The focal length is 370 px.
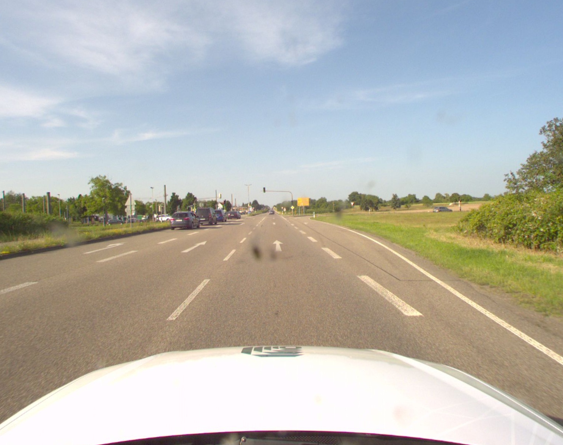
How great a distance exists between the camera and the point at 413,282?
299 inches

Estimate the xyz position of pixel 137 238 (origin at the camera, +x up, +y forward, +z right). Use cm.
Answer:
(-87, 2049, -817)

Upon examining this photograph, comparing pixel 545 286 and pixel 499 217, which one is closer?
pixel 545 286

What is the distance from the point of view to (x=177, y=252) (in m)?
13.3

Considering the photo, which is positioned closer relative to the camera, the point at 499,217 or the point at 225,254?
the point at 225,254

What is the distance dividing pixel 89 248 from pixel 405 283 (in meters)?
12.7

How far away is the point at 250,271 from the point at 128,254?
5.68 m

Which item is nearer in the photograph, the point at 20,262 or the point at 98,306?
the point at 98,306

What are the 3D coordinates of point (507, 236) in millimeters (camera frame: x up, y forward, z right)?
(-511, 14805, 8752)

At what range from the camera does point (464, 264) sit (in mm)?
9534

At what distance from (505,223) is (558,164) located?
38.7 ft

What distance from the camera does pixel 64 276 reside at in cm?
844

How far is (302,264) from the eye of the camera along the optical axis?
10181 mm

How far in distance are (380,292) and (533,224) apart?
895cm

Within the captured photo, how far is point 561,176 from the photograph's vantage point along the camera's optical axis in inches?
883

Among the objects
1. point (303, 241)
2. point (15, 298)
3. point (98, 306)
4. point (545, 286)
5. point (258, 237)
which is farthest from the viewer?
point (258, 237)

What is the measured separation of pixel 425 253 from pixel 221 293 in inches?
310

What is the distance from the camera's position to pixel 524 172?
79.0ft

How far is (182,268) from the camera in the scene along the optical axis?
9.41 metres

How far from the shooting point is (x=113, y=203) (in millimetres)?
61118

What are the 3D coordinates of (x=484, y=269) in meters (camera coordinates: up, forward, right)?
(-1.03, 8.59, 4.58)

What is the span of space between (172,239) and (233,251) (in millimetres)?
6992

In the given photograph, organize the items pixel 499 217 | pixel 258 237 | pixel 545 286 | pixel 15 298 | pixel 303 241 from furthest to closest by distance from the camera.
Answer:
pixel 258 237 → pixel 303 241 → pixel 499 217 → pixel 545 286 → pixel 15 298
